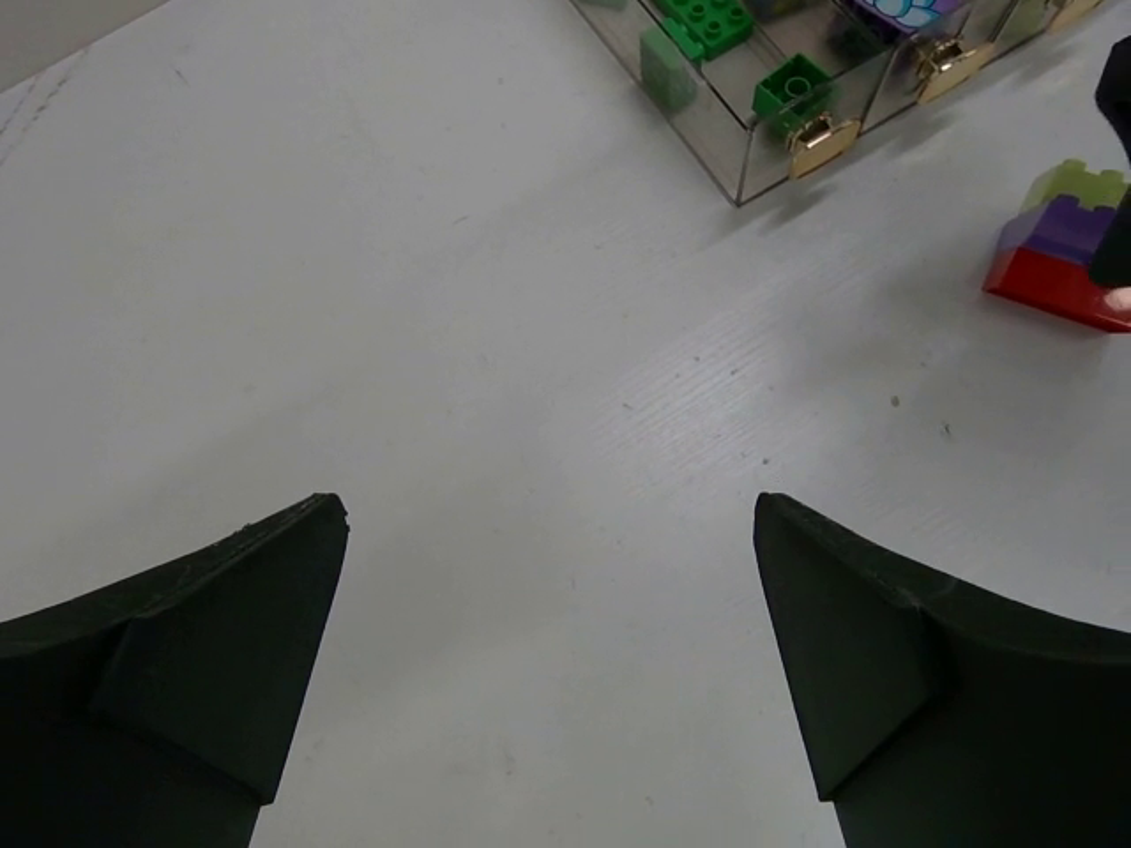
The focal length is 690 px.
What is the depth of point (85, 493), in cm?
37.1
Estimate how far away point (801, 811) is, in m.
0.294
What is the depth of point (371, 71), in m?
0.430
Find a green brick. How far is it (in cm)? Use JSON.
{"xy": [665, 75], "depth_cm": 36.9}
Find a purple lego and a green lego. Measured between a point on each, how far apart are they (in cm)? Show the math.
Purple lego: at (1062, 230), depth ≈ 30.3 cm
Green lego: at (720, 25), depth ≈ 39.4 cm
Offset across the image ≈ 19.6 cm
Depth offset = 39.4 - 30.3 = 9.1 cm
Total distance = √(offset across the image² + depth offset²) = √(19.6² + 9.1²) = 21.6 cm
